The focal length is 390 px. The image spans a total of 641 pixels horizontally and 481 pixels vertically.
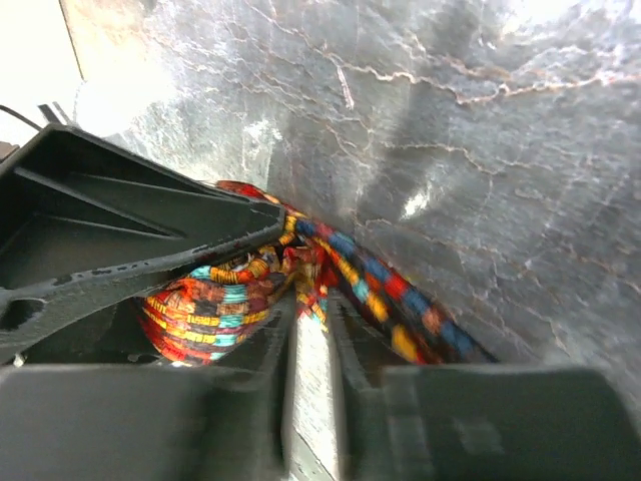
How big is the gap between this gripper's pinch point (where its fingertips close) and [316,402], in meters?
0.126

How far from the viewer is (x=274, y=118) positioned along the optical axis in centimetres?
13.0

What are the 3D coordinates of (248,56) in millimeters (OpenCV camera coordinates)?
(-22, -59, 124)

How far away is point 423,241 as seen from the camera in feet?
0.349

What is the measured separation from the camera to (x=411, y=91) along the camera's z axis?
0.086 m

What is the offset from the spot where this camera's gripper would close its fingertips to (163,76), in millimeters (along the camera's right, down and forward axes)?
(-70, -97, 32)

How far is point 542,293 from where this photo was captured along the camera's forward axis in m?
0.086

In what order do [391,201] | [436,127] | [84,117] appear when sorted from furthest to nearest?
[84,117], [391,201], [436,127]

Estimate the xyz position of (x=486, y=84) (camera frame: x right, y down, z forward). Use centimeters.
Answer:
(3.2, -3.0, 7.3)

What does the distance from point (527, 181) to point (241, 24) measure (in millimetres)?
95

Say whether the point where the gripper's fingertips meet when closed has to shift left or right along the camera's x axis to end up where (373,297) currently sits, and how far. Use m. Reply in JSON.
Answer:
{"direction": "right", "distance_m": 0.020}

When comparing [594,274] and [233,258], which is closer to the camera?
[594,274]

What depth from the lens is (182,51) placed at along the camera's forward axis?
0.508ft

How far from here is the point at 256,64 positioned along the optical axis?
123 millimetres

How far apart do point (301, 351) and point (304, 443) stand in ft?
0.477

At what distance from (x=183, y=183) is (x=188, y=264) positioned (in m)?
0.032

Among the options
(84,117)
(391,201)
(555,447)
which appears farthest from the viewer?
(84,117)

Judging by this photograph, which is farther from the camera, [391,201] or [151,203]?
[151,203]

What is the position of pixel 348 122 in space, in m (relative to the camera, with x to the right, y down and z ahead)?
(0.008, -0.032, 0.106)

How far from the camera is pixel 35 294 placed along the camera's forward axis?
9.3 cm

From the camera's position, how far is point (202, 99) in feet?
0.531

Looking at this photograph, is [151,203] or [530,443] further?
[151,203]

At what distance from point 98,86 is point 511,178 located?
0.943ft

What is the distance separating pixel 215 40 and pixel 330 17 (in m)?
0.058

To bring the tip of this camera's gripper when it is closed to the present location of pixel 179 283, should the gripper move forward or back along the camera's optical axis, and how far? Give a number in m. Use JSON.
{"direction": "back", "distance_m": 0.027}

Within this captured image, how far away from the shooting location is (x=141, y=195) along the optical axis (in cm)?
13.4

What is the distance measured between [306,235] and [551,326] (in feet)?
0.264
